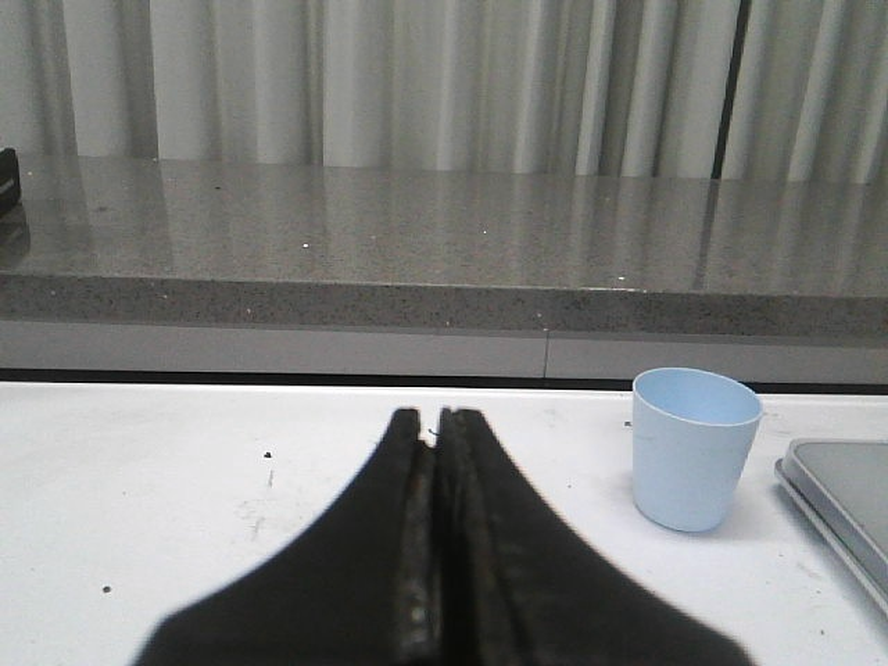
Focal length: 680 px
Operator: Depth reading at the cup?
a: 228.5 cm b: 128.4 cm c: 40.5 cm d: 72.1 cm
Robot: c
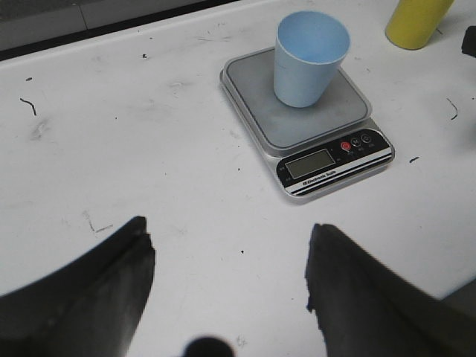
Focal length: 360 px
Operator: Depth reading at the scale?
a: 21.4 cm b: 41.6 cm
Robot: b
